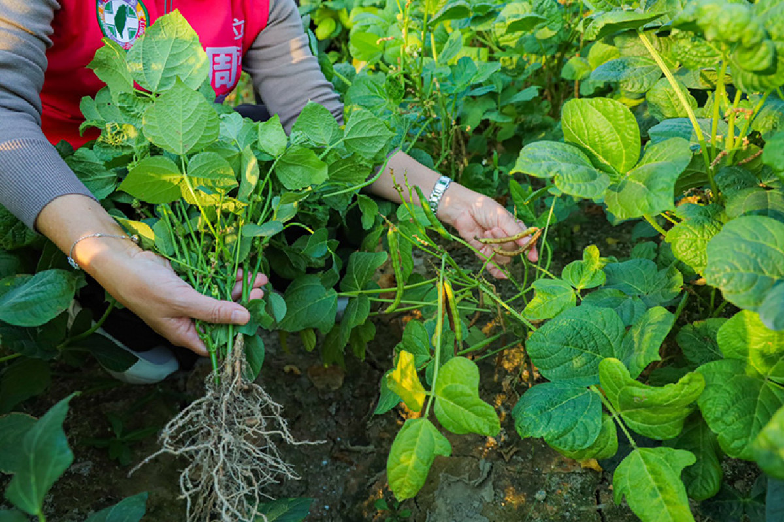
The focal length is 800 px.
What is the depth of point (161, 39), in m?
0.733
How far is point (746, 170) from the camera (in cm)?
63.6
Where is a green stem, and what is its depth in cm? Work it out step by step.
Position in the image: (438, 330)
Opposite edges: (426, 417), (444, 254)
Size in pixels = sqrt((444 - 426)**2 + (417 - 254)**2) = 164 px
Physical size ~ 13.6 cm
Distance from the camera = focal length * physical size / size in pixels = 800 * 13.6 / 164 = 66.3 cm
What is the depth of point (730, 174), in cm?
63.2
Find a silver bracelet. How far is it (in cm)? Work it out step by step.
Position in the image: (95, 235)
Opposite edges: (68, 255), (134, 234)
Size in pixels = sqrt((134 - 68)**2 + (255 - 234)**2) = 69 px
Physical size ~ 6.4 cm
Distance from the camera = focal length * physical size / size in pixels = 800 * 6.4 / 69 = 74.2 cm
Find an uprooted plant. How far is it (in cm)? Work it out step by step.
Position in the image: (225, 235)
Opposite edges: (178, 16), (260, 513)
Size in pixels = sqrt((260 - 178)**2 + (513 - 16)**2) = 504 px
Physical size ~ 46.5 cm
Distance from the camera = focal length * physical size / size in pixels = 800 * 46.5 / 504 = 73.8 cm
